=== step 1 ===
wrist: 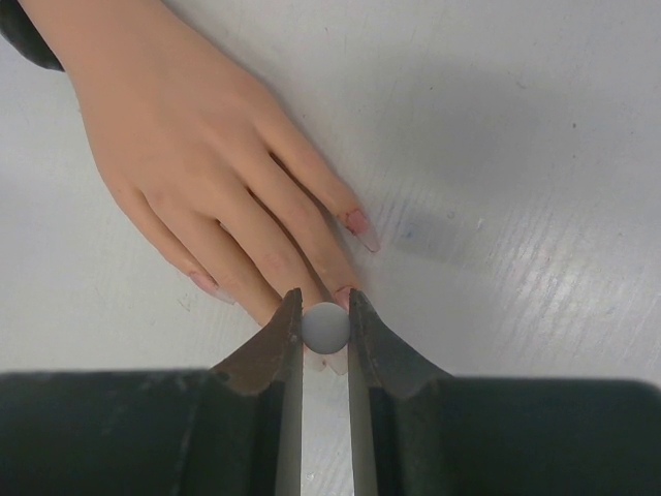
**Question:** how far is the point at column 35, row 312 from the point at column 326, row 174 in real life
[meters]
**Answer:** 0.205

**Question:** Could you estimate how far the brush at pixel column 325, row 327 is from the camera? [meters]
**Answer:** 0.123

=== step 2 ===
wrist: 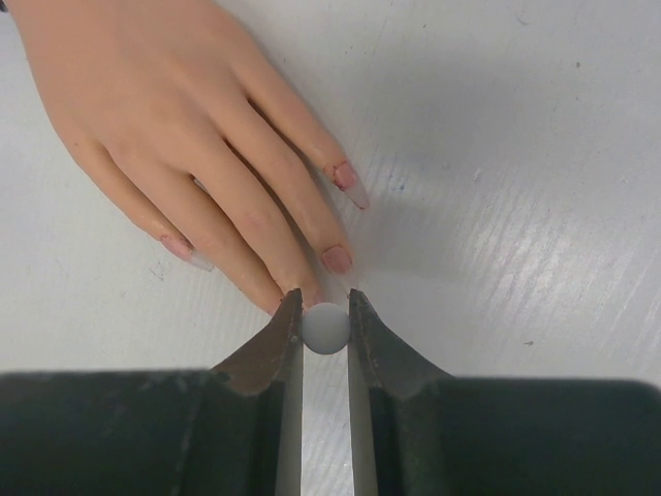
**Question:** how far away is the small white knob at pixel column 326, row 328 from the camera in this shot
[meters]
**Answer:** 0.121

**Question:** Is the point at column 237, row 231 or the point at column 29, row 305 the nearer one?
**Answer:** point at column 237, row 231

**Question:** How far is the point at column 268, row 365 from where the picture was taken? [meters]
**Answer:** 0.081

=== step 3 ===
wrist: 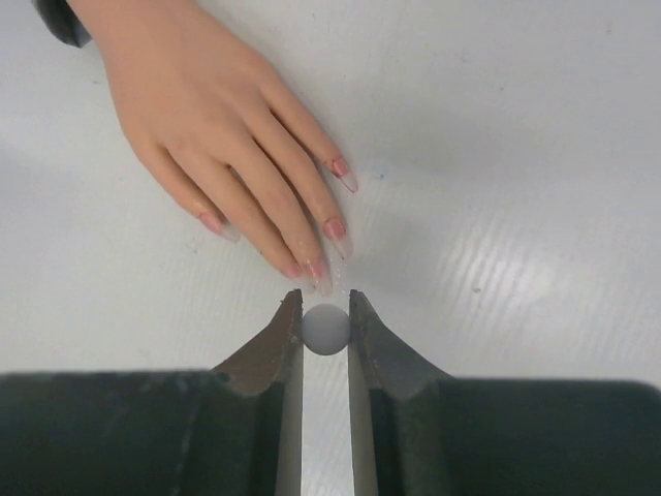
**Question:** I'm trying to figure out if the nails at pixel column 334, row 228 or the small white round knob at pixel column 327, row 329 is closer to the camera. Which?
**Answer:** small white round knob

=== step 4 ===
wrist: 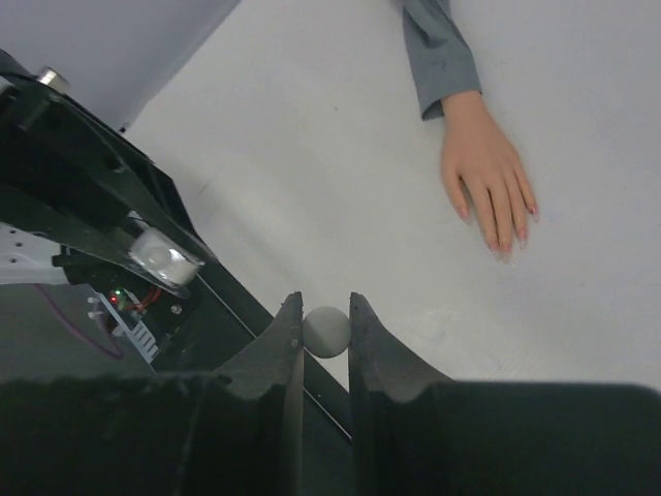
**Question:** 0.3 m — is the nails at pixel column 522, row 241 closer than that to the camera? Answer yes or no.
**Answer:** No.

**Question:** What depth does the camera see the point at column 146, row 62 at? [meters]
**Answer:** 0.717

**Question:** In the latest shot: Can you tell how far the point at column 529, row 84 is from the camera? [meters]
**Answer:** 0.505

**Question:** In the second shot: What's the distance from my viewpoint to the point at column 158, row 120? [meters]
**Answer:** 0.139

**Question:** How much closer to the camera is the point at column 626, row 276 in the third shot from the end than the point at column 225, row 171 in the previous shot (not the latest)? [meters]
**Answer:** 0.061

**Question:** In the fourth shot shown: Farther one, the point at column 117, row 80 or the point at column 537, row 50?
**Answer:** point at column 117, row 80

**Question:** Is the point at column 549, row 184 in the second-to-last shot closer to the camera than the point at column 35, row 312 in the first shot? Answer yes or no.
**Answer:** Yes.

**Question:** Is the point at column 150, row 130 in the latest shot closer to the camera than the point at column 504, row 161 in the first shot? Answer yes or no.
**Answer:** No.

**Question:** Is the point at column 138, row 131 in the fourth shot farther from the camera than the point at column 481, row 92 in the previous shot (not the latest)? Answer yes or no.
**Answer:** Yes.

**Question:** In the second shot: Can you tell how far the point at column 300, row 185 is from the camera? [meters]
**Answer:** 0.151

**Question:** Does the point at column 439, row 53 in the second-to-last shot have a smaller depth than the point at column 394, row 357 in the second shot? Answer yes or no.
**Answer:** No.

